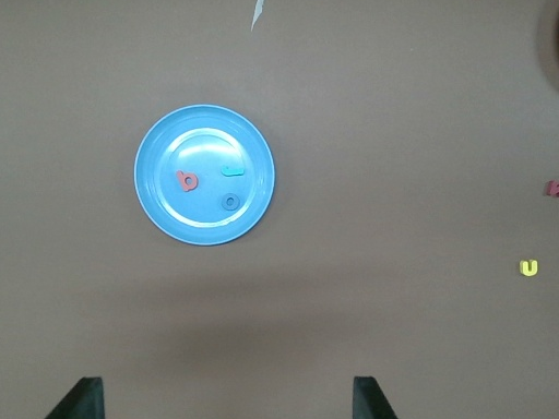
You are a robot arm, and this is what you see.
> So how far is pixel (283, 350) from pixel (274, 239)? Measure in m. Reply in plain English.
Looks like 0.175m.
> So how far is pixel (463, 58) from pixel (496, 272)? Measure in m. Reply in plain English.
Looks like 0.327m.
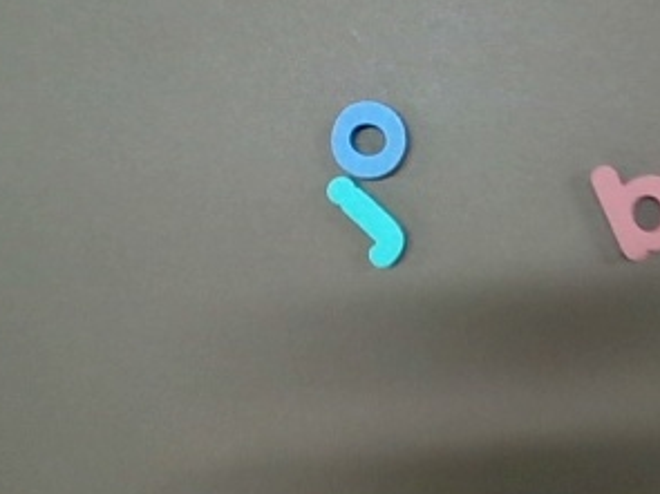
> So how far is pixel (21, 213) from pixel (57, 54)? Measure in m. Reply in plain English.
Looks like 0.056m.
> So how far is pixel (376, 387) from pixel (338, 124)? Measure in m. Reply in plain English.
Looks like 0.090m.
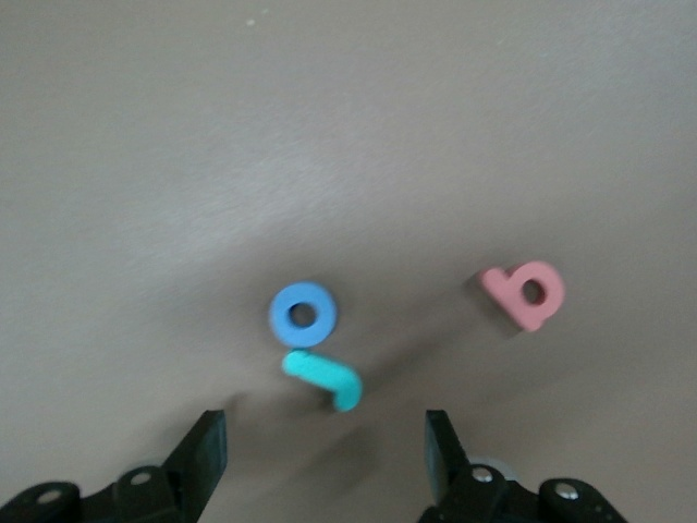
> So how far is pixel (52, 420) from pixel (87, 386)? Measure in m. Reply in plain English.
Looks like 0.018m.
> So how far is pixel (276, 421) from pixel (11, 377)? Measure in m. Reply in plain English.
Looks like 0.101m.
